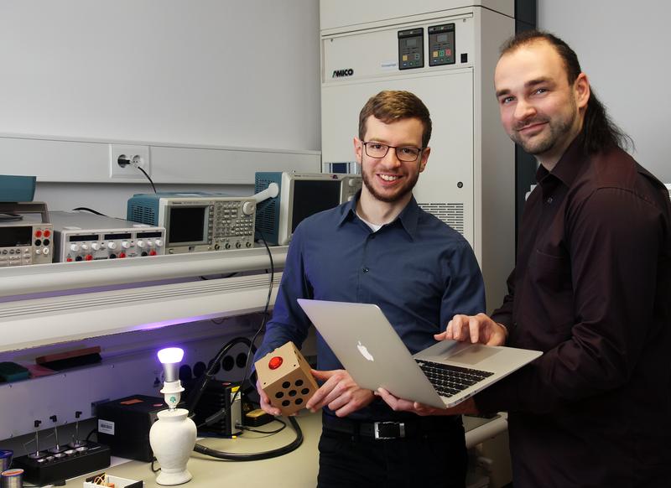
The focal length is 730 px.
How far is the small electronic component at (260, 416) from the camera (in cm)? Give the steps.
Edge pixels: (244, 425), (273, 416)
True size ≈ 9.4 cm
Apparent size = √((273 - 244)² + (425 - 416)²) = 30 px
Distance = focal length · true size / apparent size = 730 · 9.4 / 30 = 228.7 cm
